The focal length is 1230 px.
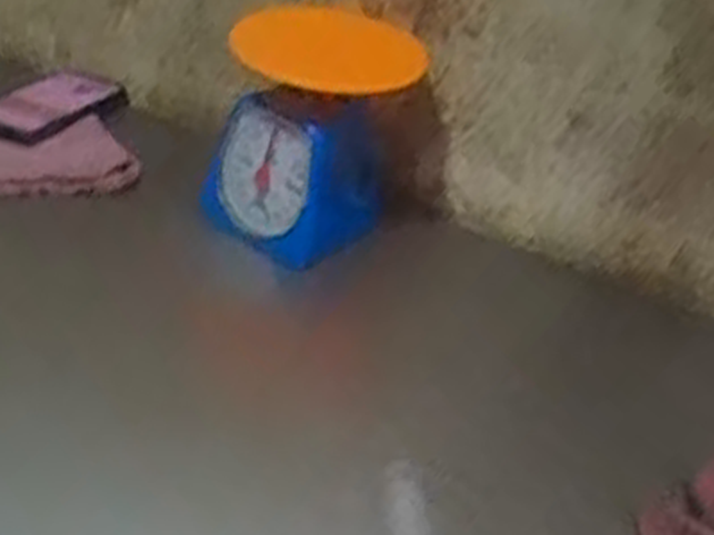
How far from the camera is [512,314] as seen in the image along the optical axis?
1.14m

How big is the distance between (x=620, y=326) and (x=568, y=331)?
2.19 inches

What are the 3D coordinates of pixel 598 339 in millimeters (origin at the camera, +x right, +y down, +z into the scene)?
(209, 63, 1096)

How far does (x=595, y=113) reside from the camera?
3.444 ft

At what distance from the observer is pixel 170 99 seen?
1208 millimetres

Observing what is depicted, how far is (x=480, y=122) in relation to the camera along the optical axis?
109.0cm

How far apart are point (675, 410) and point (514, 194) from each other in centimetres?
23.2

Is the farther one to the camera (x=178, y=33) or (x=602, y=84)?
(x=178, y=33)

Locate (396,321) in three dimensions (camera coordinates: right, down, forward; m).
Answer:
(0.037, 0.051, 1.183)

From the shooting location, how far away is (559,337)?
112.1 cm

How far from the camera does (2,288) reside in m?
1.13

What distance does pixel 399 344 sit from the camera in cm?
119.7

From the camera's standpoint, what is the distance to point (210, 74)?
3.823 ft

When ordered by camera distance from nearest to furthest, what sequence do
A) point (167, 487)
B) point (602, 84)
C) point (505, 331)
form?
point (167, 487) → point (602, 84) → point (505, 331)

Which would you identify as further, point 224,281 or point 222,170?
point 224,281

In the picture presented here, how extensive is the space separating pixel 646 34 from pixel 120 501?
0.53 metres

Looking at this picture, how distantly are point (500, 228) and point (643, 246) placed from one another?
15.0cm

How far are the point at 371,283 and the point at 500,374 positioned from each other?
151 millimetres

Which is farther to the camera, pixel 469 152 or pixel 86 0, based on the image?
pixel 86 0

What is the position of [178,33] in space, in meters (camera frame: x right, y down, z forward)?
(-0.171, -0.225, 1.168)

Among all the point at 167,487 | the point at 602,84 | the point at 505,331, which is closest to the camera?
the point at 167,487

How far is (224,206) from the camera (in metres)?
1.07

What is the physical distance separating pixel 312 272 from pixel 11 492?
15.01 inches
